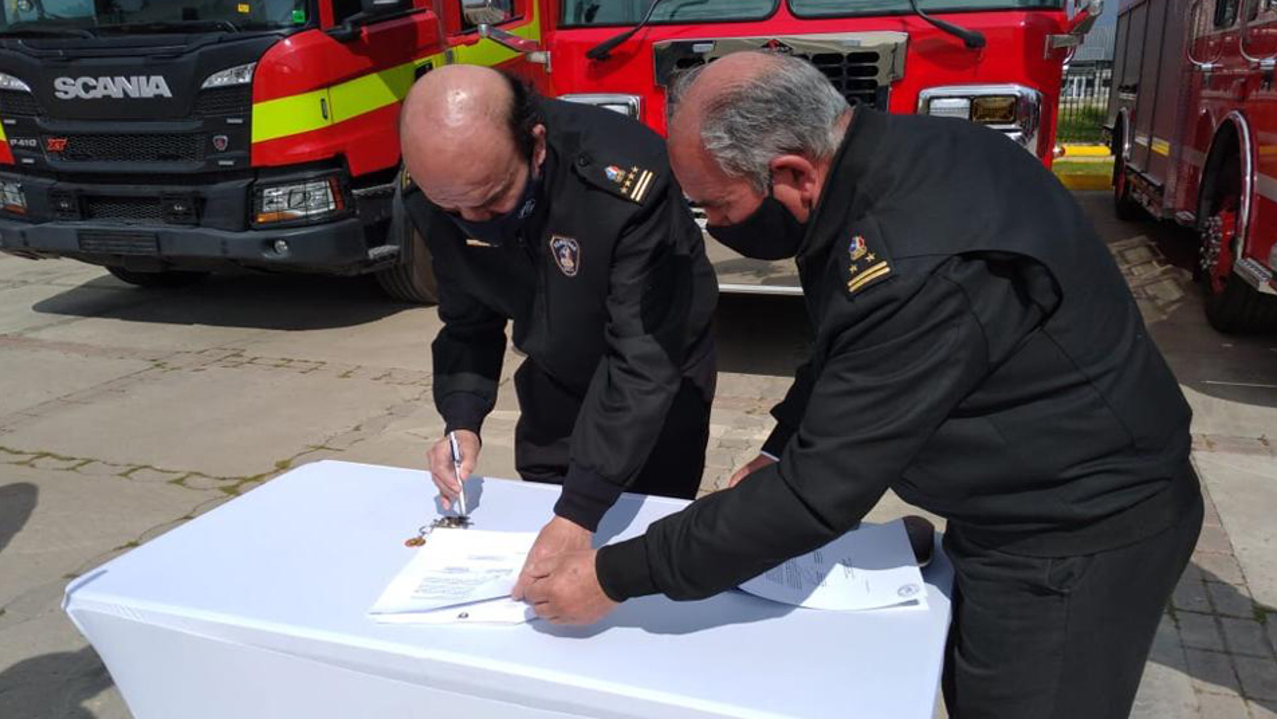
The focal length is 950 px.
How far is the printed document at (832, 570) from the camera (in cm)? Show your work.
Endpoints: (739, 587), (919, 562)
Physical size ≈ 29.8 cm
Size in the image = √((919 − 739)² + (587 − 562)²) = 182 px
Distance from the camera = focal length × physical size ÷ size in the image = 950 × 29.8 ÷ 182 = 155.5 cm
